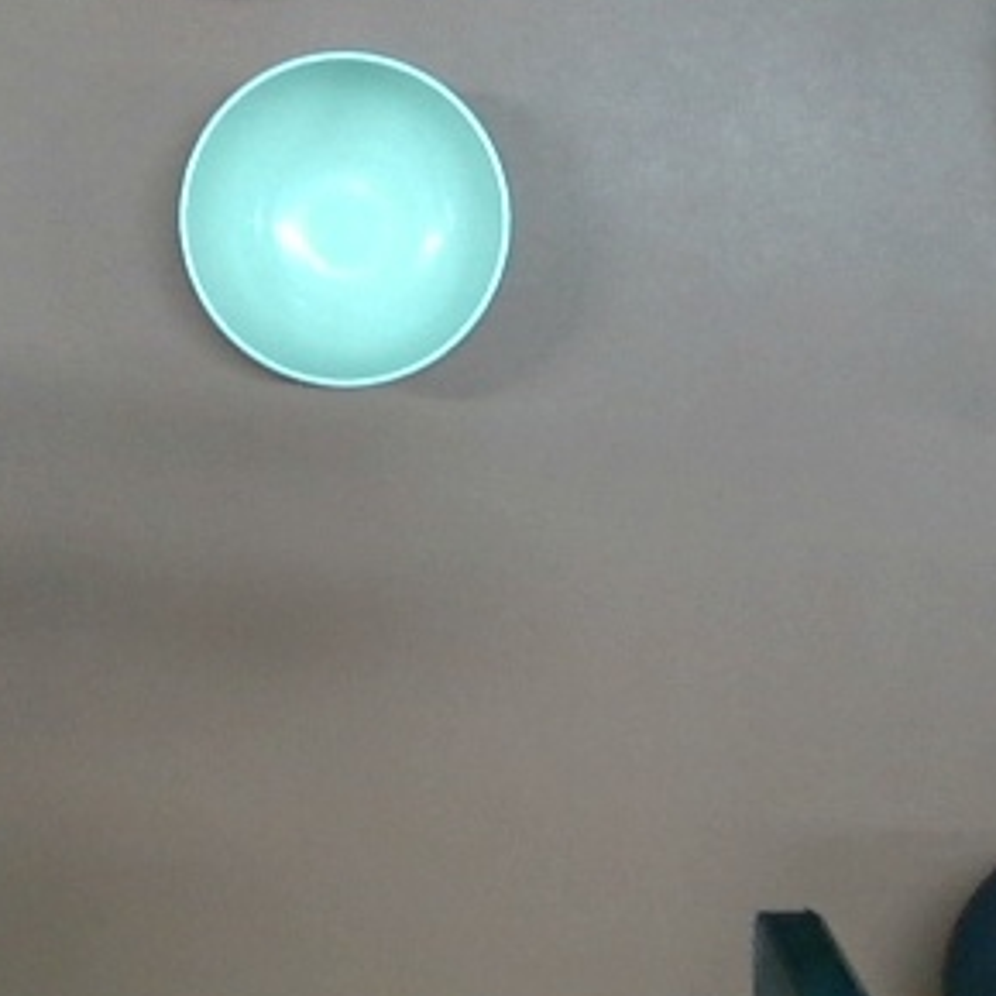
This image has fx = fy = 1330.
### Can the hand, opened 0.3 m, get around the green bowl?
A) No
B) Yes
B

### If I'm looking through this camera, how far away is the green bowl?
A) 0.299 m
B) 0.592 m
C) 0.151 m
D) 1.173 m
B

